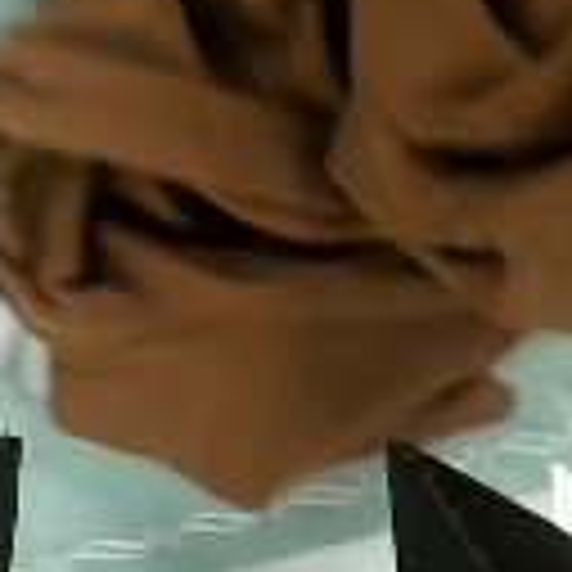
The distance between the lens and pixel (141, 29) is 28.3 cm.
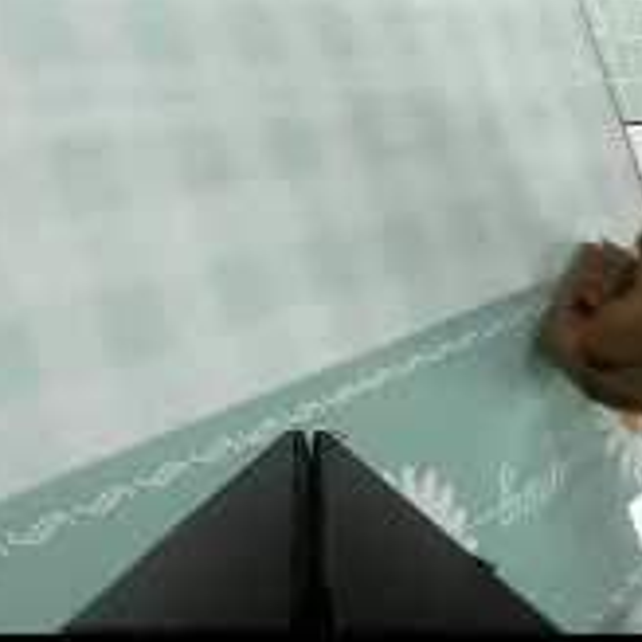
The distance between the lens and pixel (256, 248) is 54.8 cm.
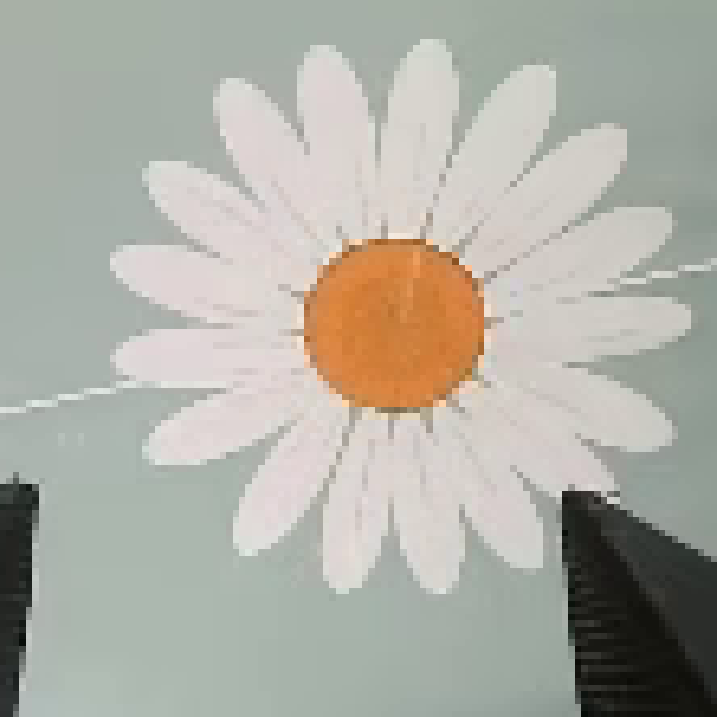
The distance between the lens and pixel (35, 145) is 31.8 cm.
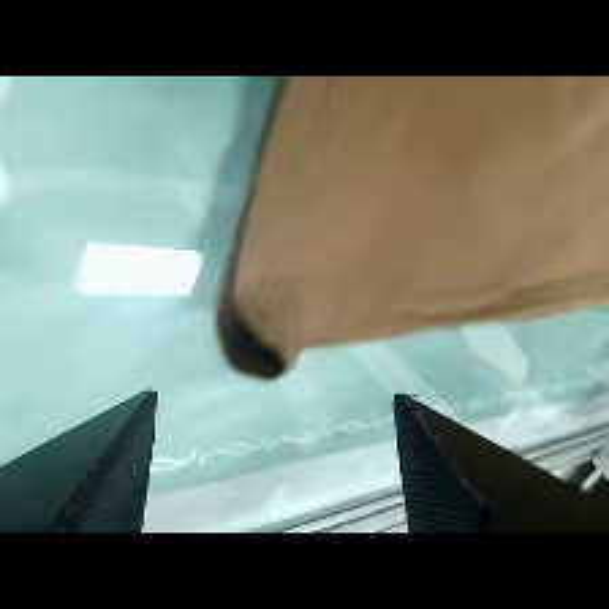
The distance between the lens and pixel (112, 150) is 15.7 cm.
